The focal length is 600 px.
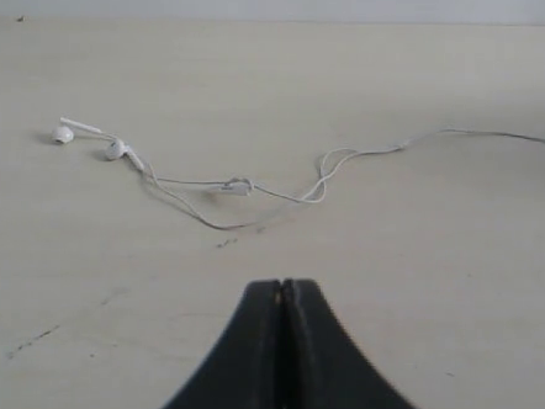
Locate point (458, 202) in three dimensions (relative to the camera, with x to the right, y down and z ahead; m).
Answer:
(0.127, -0.001, 0.418)

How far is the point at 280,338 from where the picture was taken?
9.6 centimetres

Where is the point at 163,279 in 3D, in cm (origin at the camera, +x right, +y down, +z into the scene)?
(-6.3, 4.3, 35.7)

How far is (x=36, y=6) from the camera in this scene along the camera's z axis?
63.7 cm

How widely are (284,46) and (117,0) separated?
0.611 ft

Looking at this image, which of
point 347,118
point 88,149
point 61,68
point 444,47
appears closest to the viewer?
point 88,149

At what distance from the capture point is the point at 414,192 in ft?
1.395

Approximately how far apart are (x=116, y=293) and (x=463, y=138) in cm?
29.3

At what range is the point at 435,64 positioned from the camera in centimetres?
58.4

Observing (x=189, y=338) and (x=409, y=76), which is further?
(x=409, y=76)

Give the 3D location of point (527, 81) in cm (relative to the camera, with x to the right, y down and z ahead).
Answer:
(23.6, -11.4, 55.8)

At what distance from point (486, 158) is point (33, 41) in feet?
1.449

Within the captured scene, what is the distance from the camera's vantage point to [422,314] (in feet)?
1.121

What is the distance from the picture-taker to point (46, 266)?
0.363 m

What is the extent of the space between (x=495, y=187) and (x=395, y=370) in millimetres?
180

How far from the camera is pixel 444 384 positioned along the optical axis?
30.7 centimetres

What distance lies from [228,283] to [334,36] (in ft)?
1.196

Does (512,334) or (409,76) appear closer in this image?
(512,334)

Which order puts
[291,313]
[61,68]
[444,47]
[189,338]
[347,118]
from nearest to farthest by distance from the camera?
[291,313] → [189,338] → [347,118] → [61,68] → [444,47]

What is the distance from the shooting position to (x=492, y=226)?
401 mm

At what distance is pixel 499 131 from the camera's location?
0.491 meters

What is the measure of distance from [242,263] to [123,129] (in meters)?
0.176

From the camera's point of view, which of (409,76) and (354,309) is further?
(409,76)
